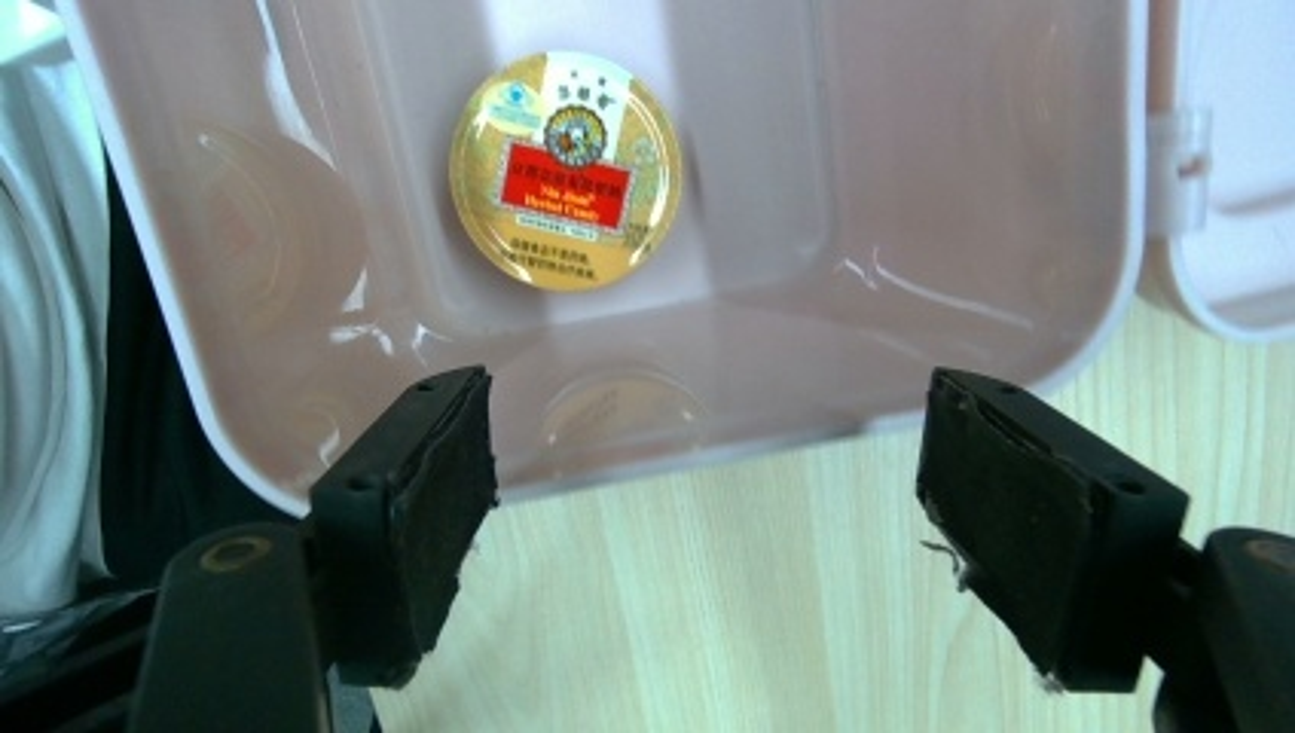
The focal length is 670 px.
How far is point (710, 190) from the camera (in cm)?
22.6
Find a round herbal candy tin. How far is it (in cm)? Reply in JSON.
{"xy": [563, 157], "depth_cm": 19.5}
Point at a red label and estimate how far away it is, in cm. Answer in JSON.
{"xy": [578, 193], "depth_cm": 19.8}
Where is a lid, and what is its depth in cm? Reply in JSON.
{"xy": [1220, 90], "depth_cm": 14.0}
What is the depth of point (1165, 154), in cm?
10.6
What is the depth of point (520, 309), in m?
0.227
